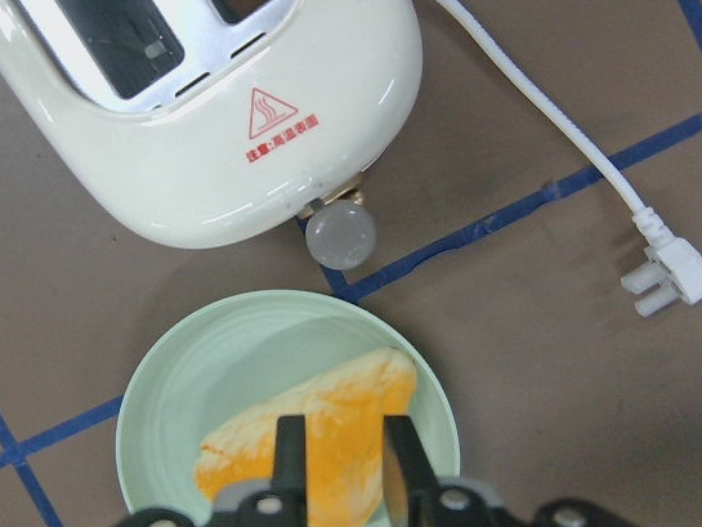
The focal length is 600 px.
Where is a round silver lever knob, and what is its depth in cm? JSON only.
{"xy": [343, 235], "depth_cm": 20.4}
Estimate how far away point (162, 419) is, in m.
0.361
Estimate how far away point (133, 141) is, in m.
0.192
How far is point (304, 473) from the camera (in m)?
0.128
